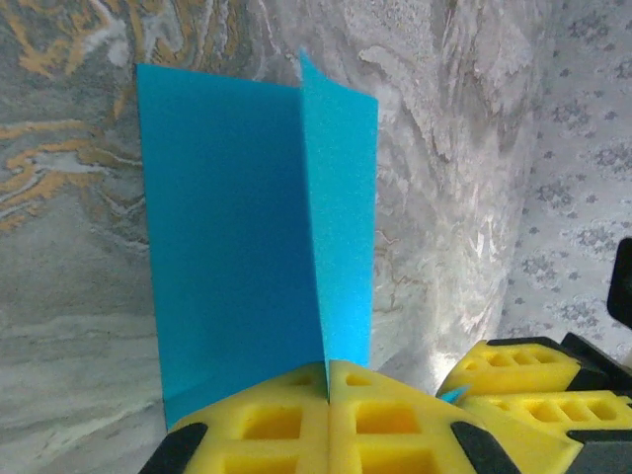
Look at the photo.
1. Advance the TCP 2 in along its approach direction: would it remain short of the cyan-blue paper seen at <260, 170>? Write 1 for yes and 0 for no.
0
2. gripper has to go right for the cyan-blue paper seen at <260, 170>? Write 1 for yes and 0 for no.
0
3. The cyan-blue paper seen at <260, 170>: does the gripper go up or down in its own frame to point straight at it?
up
